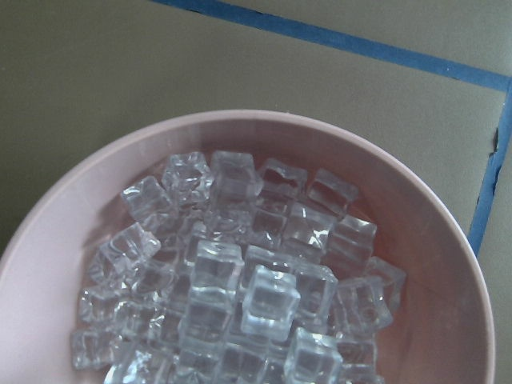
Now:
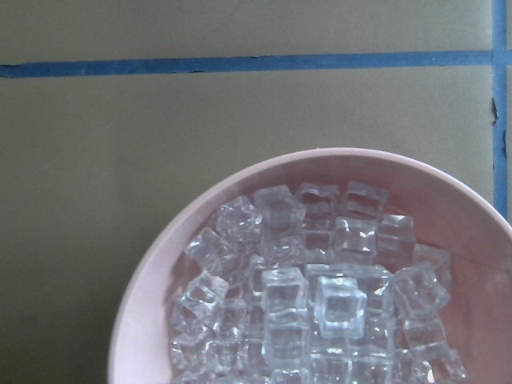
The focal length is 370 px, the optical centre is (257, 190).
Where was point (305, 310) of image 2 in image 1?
[233, 293]
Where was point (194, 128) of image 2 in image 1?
[175, 72]
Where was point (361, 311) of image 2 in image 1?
[291, 312]
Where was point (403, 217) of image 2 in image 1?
[367, 223]
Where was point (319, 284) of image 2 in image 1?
[255, 272]
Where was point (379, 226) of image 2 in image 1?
[337, 224]
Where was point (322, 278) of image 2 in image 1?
[259, 267]
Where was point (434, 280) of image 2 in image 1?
[380, 298]
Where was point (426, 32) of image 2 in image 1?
[449, 38]
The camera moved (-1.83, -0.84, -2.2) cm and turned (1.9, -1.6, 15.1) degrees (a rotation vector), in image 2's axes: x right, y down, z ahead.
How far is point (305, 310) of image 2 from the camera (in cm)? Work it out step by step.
In image 1: (233, 293)
Lens distortion: small
With the camera's turn undone = (233, 293) rotated by (-1.9, 1.6, -15.1) degrees = (273, 308)
Disparity in x = 273 - 305 = -32 px
Pixels from centre = 273 - 257 = 16 px
Depth = (focal length * move right - pixels from centre * move ahead) / disparity = (370 * (-1.83) - 16 * (-2.2)) / (-32) = (-677.1 - (-35.2)) / (-32) = -641.9 / (-32) = 20.1 cm
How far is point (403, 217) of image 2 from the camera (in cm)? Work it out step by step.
In image 1: (367, 223)
Lens distortion: small
With the camera's turn undone = (367, 223) rotated by (-1.9, 1.6, -15.1) degrees = (385, 204)
Disparity in x = 385 - 403 = -18 px
Pixels from centre = 385 - 257 = 128 px
Depth = (focal length * move right - pixels from centre * move ahead) / disparity = (370 * (-1.83) - 128 * (-2.2)) / (-18) = (-677.1 - (-281.6)) / (-18) = -395.5 / (-18) = 22.0 cm
